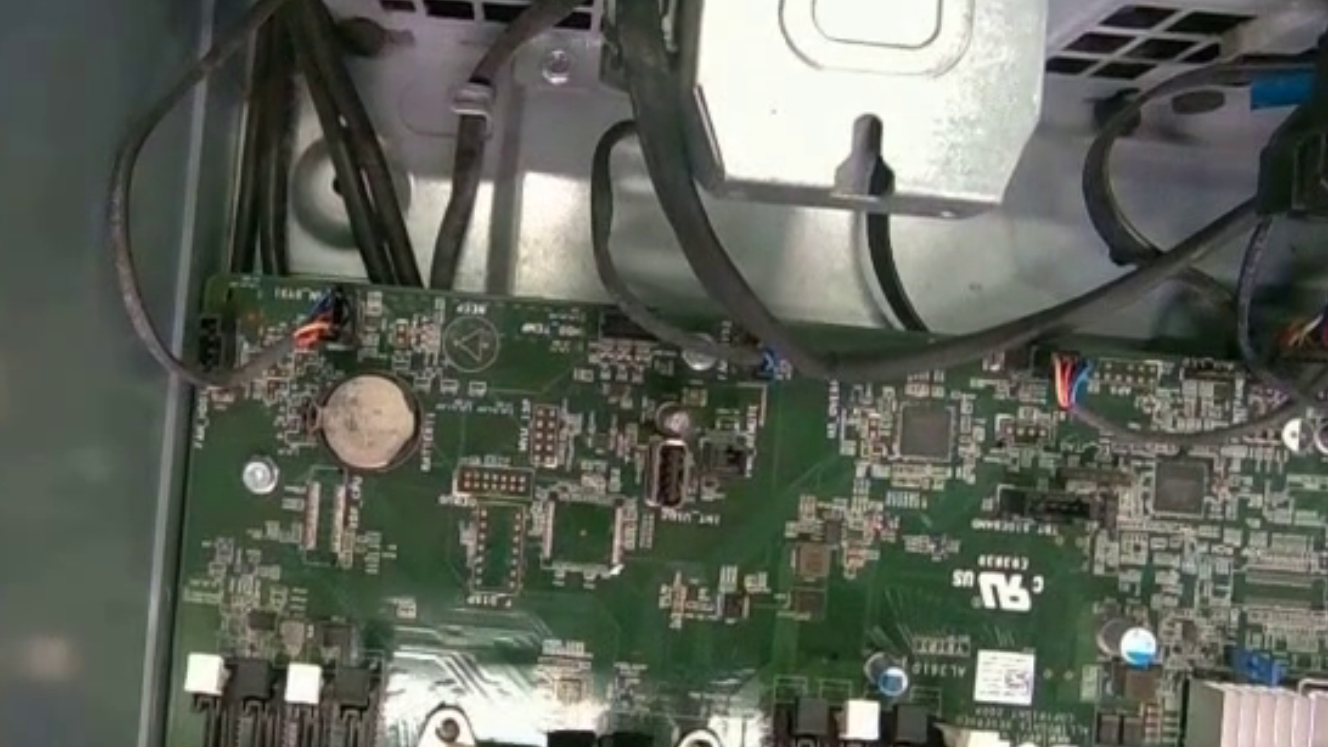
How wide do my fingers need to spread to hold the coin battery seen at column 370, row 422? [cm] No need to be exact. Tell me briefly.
Looks like 2 centimeters.
